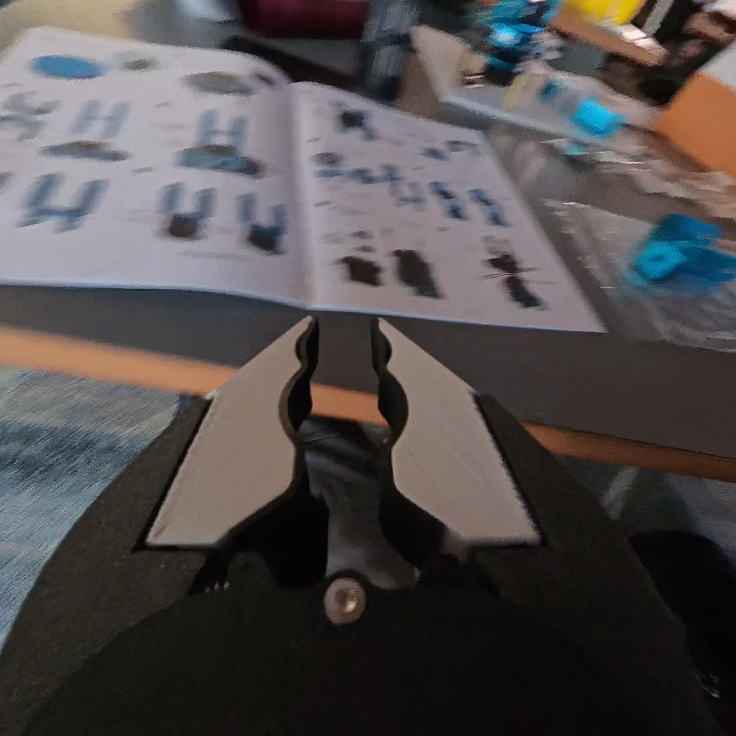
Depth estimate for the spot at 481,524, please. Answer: Close to 6.7 centimetres.
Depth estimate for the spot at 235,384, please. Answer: Close to 9.7 centimetres.
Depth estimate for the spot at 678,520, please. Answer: Close to 37.4 centimetres.
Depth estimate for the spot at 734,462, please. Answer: Close to 24.5 centimetres.
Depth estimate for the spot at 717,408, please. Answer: Close to 26.5 centimetres.
